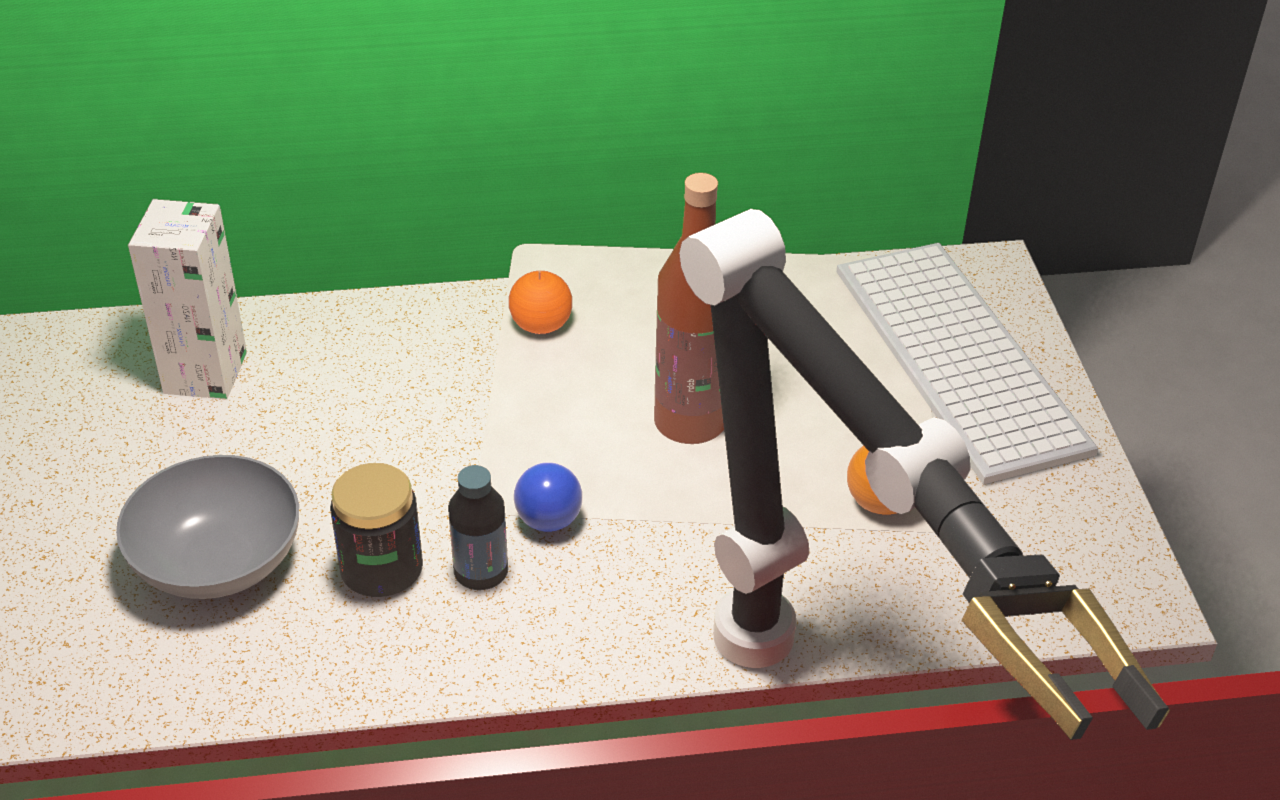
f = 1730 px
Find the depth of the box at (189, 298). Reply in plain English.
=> The box at (189, 298) is at a depth of 1.72 m.
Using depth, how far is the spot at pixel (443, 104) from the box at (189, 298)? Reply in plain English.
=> The direct distance between the spot at pixel (443, 104) and the box at (189, 298) works out to 0.47 m.
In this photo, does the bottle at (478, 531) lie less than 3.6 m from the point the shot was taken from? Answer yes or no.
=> Yes.
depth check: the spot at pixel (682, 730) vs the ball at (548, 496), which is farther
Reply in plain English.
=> Comparing how far the spot at pixel (682, 730) and the ball at (548, 496) are from the camera, the farther is the spot at pixel (682, 730).
